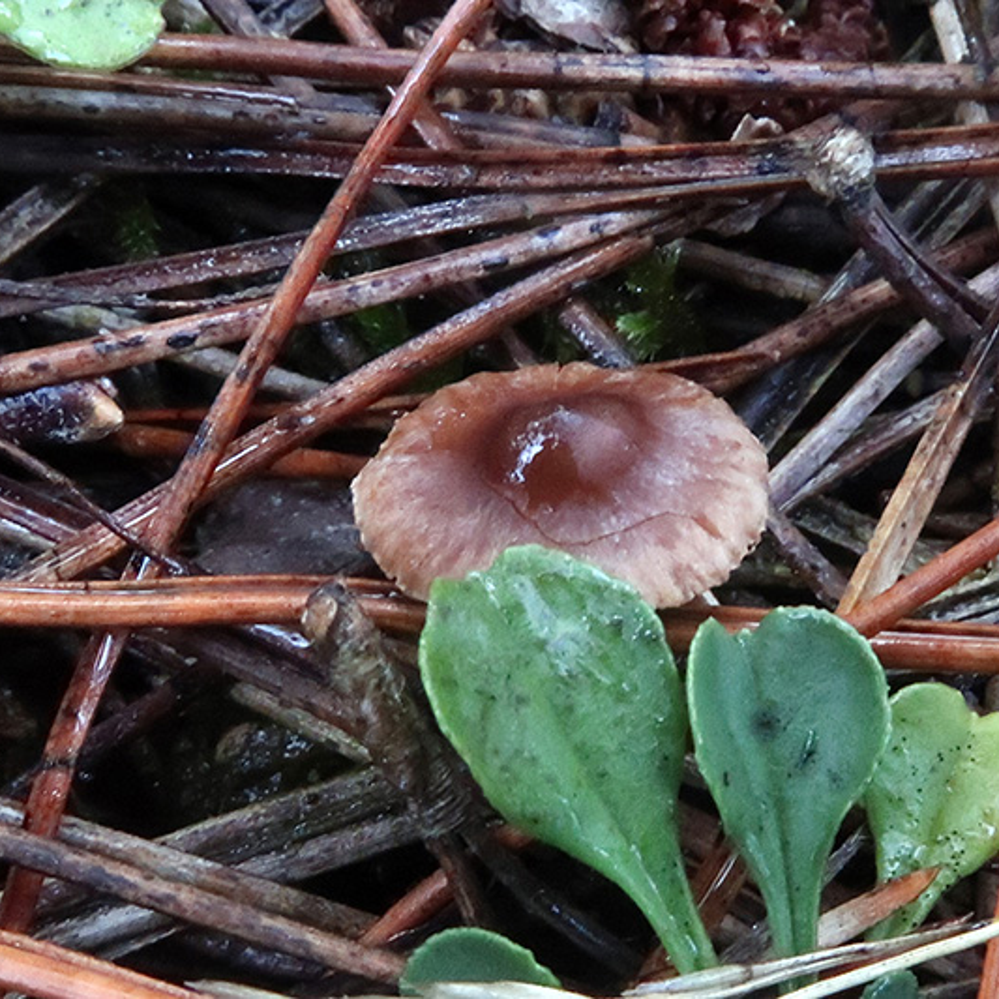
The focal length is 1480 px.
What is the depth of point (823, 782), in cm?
6.0
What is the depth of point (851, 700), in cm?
5.9
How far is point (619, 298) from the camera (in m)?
0.087
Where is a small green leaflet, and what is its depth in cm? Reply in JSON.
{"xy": [570, 722], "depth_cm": 6.0}
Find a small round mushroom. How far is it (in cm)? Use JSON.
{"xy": [566, 480], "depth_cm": 7.2}
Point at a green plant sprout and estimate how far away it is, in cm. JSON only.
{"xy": [752, 731], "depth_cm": 6.0}
